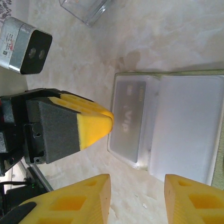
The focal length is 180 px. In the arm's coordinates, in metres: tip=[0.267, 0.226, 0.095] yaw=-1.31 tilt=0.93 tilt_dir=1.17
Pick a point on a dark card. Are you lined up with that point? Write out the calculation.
Dark card: at (128, 117)
Spot straight below the gripper: (202, 163)
Error right in the image ≈ -0.089 m
Error up in the image ≈ 0.039 m
Image right, in the arm's axes = (cos(yaw), sin(yaw)) = (cos(-1.31), sin(-1.31)) = (0.258, -0.966)
Image up, in the arm's axes = (-sin(yaw), cos(yaw)) = (0.966, 0.258)
Move = error right × image right + error up × image up = -0.089 × (0.258, -0.966) + 0.039 × (0.966, 0.258) = (0.015, 0.096) m
Goal = tip + move = (0.267, 0.226) + (0.015, 0.096) = (0.282, 0.322) m
Distance to move = √(0.015² + 0.096²) = 0.097 m
Lined up (within 0.02 m)? 0.097 ≥ 0.02, so no
